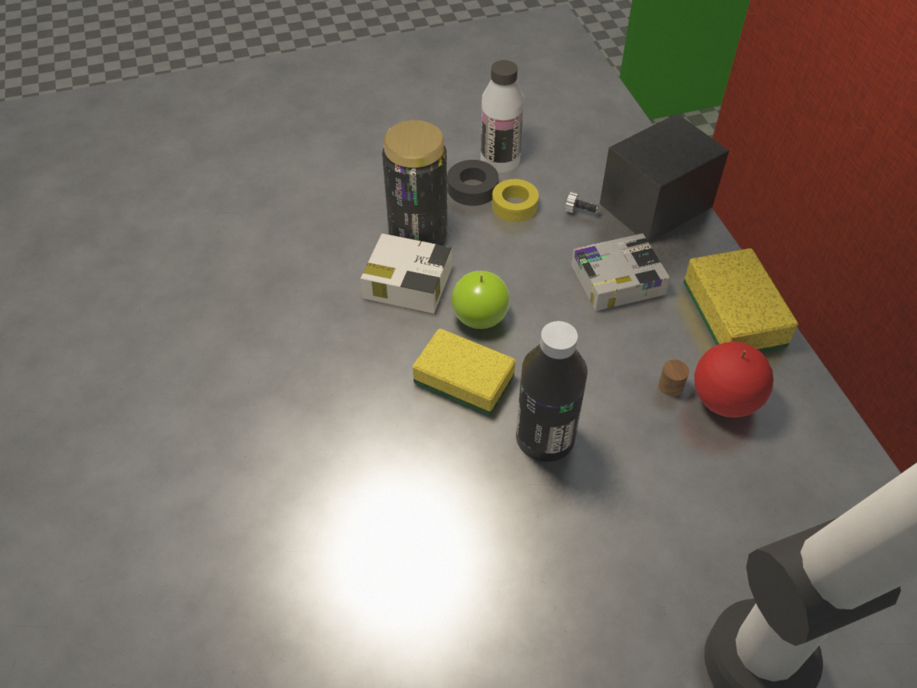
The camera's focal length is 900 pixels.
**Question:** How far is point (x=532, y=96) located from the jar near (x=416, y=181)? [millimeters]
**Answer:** 345 millimetres

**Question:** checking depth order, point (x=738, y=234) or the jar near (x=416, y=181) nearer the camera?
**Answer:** the jar near (x=416, y=181)

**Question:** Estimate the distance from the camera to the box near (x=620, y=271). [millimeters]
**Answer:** 958 millimetres

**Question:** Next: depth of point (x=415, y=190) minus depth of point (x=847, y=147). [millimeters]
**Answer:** -368 millimetres

